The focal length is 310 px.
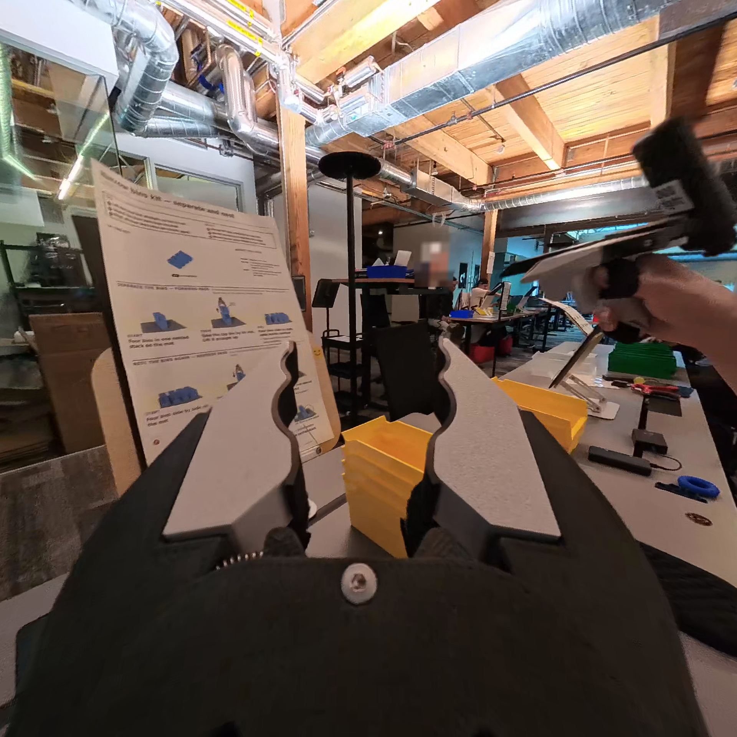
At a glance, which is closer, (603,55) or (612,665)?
(612,665)

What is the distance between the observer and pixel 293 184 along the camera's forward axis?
2911 mm

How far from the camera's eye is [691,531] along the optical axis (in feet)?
1.817

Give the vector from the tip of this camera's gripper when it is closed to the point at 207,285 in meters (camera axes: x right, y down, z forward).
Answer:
(-0.244, -0.111, 0.317)

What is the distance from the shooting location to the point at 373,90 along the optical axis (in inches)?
102.23

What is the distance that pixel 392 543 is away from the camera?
1.578ft

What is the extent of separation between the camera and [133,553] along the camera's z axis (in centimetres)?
5.8

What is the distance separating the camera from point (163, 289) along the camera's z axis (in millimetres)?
426

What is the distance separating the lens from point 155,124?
270.9 cm

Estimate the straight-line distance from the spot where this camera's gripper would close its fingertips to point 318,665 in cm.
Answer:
12.4

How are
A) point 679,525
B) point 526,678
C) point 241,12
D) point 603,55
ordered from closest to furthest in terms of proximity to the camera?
point 526,678
point 679,525
point 241,12
point 603,55

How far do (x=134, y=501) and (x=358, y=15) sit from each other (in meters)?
3.153

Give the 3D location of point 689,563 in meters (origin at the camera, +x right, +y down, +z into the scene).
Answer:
(0.479, 0.291, 0.461)

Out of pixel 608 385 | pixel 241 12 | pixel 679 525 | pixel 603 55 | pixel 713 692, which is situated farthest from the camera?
pixel 603 55

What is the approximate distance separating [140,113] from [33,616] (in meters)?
3.357

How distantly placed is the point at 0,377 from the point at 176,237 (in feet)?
15.276

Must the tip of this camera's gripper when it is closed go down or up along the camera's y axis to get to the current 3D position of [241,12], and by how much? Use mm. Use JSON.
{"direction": "up", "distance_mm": 2534}

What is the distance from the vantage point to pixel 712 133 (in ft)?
13.664

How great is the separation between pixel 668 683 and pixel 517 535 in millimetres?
24

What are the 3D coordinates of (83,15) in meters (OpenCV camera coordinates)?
(-1.637, -2.029, 1.776)

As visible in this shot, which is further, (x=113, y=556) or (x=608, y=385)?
(x=608, y=385)

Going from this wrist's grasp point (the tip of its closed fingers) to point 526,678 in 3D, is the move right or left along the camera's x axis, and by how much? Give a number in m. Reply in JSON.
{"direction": "right", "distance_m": 0.021}

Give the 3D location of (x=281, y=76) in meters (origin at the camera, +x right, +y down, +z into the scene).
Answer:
(-0.679, -2.292, 2.427)

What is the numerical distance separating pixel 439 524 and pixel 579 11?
2.794 metres

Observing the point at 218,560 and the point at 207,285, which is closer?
the point at 218,560

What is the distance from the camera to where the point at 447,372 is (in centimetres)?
10.8

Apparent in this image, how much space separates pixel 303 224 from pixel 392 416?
2.566 metres
